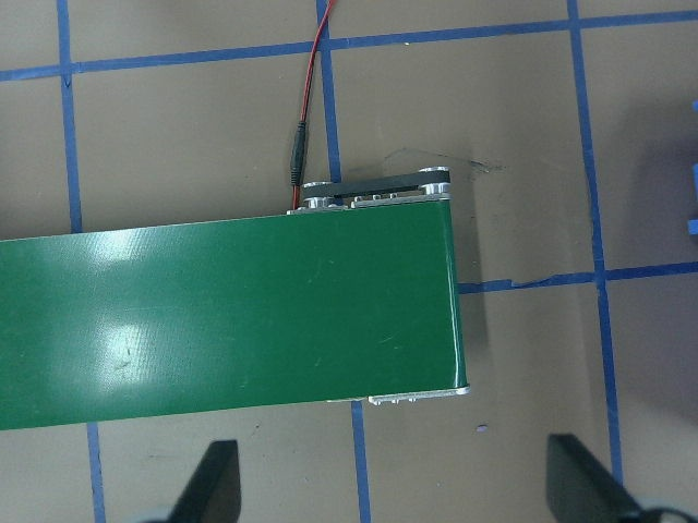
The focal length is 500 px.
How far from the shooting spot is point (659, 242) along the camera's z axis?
0.47 metres

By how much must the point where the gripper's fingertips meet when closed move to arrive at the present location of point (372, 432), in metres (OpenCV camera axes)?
(0.005, 0.102, 0.309)

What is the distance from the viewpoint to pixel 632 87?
47.7 centimetres

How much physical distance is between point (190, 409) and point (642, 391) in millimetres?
408

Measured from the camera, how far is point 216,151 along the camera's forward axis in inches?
18.51

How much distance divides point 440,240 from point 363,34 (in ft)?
0.71

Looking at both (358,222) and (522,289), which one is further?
(522,289)

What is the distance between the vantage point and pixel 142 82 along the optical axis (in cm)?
47.0

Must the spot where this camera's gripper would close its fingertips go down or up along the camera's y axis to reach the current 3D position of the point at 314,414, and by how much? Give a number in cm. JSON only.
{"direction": "down", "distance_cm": 8.5}

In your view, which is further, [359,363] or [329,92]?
[329,92]

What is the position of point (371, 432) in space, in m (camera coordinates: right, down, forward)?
(0.015, 0.162, 0.469)

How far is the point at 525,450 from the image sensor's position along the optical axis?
471mm

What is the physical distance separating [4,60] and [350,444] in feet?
1.59

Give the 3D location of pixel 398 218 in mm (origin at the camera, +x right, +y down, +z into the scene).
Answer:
(34, -32, 403)

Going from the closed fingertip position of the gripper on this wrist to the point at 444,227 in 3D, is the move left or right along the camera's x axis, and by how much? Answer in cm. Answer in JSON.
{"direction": "right", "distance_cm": 6.0}

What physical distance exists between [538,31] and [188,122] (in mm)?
341

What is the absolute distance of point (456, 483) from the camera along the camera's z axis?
469 mm

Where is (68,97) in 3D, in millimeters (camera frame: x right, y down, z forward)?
(-268, -150, 469)

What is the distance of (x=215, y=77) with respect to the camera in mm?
471

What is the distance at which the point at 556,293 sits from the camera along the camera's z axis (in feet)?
1.55

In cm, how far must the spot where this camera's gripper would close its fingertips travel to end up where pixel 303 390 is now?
25.0

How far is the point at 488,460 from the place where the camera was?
47.0 centimetres

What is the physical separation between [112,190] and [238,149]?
12.2 cm

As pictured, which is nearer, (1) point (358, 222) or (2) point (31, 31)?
(1) point (358, 222)

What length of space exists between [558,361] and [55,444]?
0.47 metres
